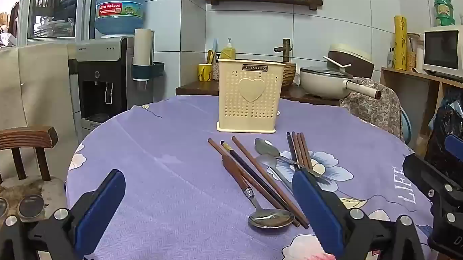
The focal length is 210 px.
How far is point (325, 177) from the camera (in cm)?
26.5
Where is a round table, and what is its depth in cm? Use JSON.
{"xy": [174, 229], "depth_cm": 18.1}
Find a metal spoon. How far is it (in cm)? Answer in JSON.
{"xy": [267, 147], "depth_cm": 34.9}
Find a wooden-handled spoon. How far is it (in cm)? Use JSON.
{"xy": [270, 218], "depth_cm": 18.0}
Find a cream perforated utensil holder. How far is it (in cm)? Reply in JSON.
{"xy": [251, 94], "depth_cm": 42.6}
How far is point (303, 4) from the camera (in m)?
1.098
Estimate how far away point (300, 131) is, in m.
0.454
